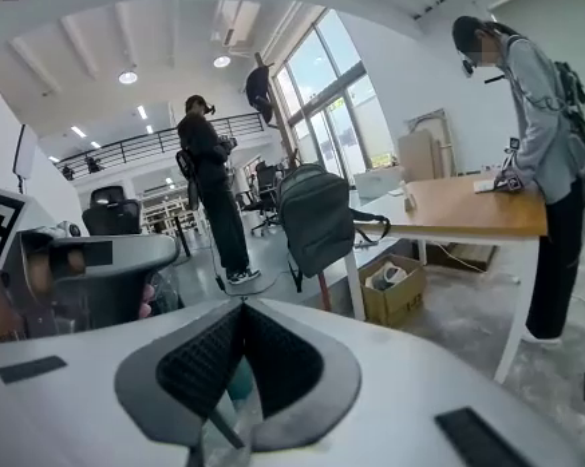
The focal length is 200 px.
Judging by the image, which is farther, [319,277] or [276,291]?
[276,291]

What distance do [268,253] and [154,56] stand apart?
603.6 centimetres

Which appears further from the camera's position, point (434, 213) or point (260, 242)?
point (260, 242)

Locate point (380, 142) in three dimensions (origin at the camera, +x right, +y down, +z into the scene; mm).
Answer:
(1924, -1839, 3992)

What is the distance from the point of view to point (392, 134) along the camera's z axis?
11.376 ft

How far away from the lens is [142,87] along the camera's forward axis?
3923mm

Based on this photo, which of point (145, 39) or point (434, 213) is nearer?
point (434, 213)

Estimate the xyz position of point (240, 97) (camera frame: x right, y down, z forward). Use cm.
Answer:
(-166.2, -477.1, 595.3)

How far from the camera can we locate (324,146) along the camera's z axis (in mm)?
5204

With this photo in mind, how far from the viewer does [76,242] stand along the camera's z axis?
0.333 ft

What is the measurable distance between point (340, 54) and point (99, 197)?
17.096 ft

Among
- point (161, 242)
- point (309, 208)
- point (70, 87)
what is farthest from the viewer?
point (70, 87)

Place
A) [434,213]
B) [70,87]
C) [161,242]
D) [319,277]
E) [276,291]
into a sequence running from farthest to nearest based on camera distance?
[70,87] > [276,291] > [319,277] > [434,213] > [161,242]

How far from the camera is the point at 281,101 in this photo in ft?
18.295

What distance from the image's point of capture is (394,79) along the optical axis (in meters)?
2.894

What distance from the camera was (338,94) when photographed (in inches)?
165.73

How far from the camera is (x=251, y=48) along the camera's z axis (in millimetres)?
4494

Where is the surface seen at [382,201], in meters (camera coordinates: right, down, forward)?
(0.616, -0.205, 1.371)

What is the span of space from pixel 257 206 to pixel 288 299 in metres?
2.460

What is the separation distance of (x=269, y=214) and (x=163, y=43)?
206.97 inches

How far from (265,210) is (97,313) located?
359.7 cm

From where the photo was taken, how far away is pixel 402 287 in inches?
49.17

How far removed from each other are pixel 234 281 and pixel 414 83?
395.0cm
